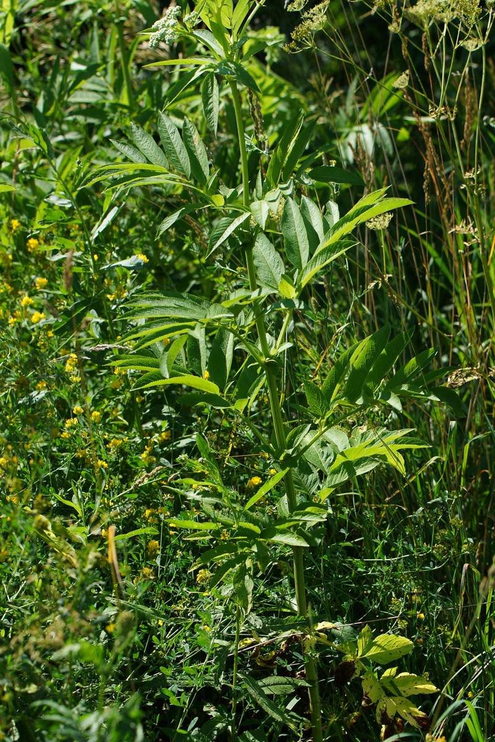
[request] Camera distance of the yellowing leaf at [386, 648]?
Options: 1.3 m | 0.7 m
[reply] 1.3 m
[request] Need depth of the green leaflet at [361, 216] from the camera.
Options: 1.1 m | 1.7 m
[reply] 1.1 m
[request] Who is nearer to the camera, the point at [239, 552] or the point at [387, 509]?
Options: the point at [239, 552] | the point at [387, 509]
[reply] the point at [239, 552]
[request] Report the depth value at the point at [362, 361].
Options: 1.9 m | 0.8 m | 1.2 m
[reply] 1.2 m
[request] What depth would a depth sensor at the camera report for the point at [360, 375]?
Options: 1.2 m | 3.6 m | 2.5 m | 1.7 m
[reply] 1.2 m
